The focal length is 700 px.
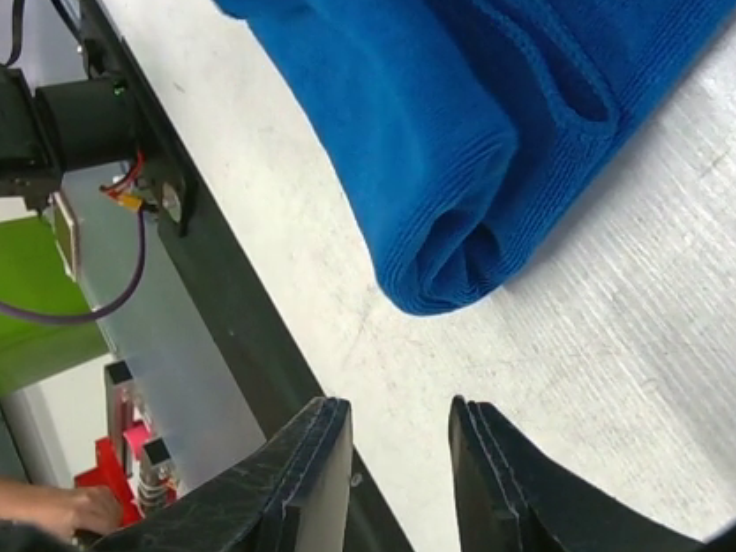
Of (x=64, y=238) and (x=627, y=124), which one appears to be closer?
(x=627, y=124)

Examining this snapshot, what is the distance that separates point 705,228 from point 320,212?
208mm

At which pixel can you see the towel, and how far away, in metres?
(549,20), 0.190 metres

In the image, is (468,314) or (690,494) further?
(468,314)

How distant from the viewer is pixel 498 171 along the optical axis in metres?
0.183

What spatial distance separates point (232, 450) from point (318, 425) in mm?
538

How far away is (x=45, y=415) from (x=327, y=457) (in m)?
2.468

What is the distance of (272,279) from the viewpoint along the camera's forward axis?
0.430 meters

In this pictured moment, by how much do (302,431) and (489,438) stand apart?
32mm

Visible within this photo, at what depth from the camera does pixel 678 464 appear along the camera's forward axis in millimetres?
205

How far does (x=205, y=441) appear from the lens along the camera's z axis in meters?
0.693

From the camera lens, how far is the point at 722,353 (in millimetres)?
183

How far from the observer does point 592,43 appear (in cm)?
18.6

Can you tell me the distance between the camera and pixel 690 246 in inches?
7.18

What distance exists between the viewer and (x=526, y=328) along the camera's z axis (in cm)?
24.7

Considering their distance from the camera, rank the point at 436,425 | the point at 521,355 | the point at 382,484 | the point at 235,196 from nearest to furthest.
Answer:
the point at 521,355
the point at 436,425
the point at 382,484
the point at 235,196

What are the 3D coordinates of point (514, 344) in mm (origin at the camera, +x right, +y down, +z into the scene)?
(55, 26, 255)

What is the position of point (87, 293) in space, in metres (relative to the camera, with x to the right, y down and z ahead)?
(-0.401, 0.026, 1.013)
